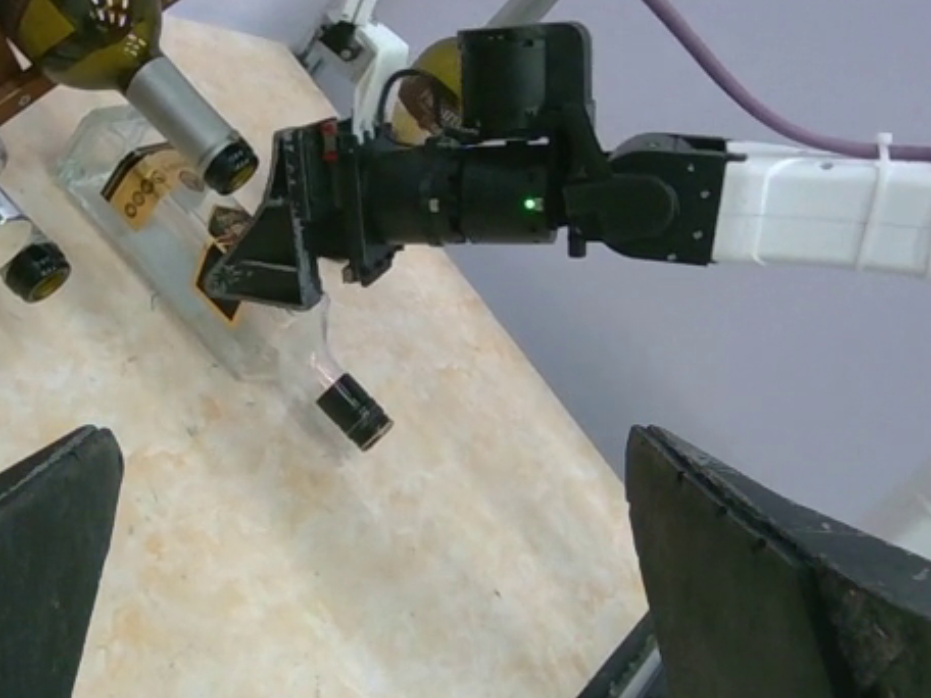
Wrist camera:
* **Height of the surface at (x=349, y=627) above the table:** 0 mm
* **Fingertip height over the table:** 275 mm
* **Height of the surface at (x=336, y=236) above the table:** 130 mm
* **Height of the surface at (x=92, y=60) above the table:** 147 mm
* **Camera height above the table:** 361 mm
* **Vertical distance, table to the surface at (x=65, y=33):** 150 mm
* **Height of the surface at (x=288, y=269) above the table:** 103 mm
